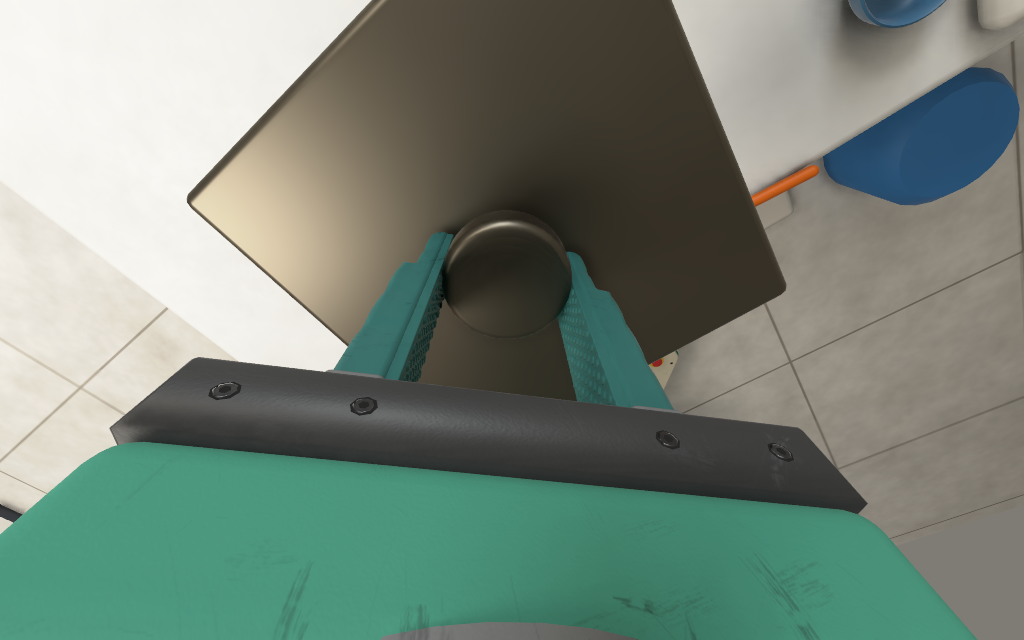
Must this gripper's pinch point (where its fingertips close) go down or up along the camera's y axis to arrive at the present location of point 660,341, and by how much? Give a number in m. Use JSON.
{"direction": "down", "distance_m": 0.043}

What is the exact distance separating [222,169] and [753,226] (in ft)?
0.853

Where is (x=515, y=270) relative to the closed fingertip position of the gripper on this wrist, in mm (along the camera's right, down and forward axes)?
(5, 9, -46)

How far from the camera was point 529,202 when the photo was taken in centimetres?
19.1

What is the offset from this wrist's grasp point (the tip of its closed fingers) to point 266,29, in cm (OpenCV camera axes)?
(-27.1, -29.6, 22.9)

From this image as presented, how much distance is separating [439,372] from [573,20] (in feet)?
0.618

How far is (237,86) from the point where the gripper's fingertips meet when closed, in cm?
48.0

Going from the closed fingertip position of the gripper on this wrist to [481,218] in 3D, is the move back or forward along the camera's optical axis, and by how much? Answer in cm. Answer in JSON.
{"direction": "back", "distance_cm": 4.6}

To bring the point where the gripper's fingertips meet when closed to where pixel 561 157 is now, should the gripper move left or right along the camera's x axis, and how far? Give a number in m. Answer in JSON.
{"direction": "right", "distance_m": 0.027}

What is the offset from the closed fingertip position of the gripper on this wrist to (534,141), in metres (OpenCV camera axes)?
(0.014, -0.052, -0.029)

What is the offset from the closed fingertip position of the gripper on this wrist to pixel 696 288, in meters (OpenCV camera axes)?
(0.106, 0.012, 0.009)

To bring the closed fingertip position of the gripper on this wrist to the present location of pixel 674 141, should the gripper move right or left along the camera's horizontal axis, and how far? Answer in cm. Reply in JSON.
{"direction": "right", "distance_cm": 7.8}

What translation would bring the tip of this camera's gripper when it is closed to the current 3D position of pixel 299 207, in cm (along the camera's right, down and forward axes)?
(-10.0, -2.5, -1.6)

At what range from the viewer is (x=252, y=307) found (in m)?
0.607

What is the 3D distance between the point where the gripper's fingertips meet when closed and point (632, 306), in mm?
77

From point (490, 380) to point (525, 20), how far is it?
183mm

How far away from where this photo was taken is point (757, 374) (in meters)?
1.602

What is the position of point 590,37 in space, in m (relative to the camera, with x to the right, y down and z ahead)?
(0.032, -0.115, 0.158)

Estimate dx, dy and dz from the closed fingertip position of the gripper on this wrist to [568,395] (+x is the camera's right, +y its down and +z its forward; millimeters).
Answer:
(41, 79, 46)

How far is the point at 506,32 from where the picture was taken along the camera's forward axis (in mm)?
157
